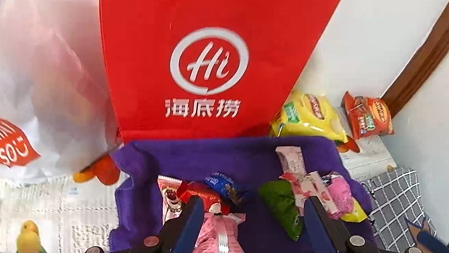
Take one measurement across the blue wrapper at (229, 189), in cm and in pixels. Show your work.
Real size ≈ 5.3 cm
Edge pixels: (210, 175), (243, 200)
Apparent size = √((243 - 210)² + (200 - 175)²) = 41 px
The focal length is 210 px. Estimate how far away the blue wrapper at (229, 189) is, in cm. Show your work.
Depth = focal length · real size / apparent size = 210 · 5.3 / 41 = 27.1 cm
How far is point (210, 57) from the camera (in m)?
0.201
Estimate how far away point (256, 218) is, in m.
0.275
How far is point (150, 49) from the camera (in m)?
0.169
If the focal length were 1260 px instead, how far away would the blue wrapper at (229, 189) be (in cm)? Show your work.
Depth = focal length · real size / apparent size = 1260 · 5.3 / 41 = 162.9 cm
